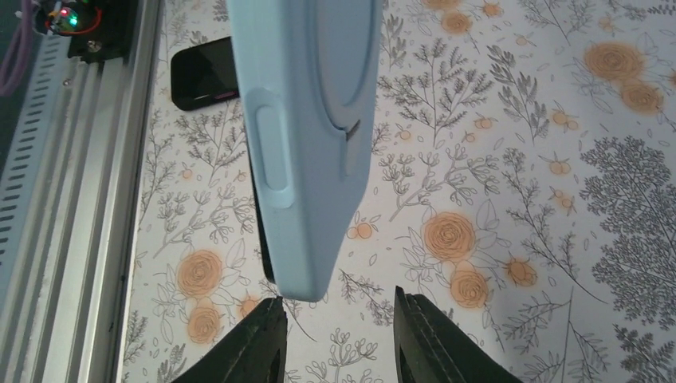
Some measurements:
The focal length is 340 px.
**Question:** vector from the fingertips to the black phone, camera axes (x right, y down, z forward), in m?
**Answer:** (-0.144, -0.169, 0.259)

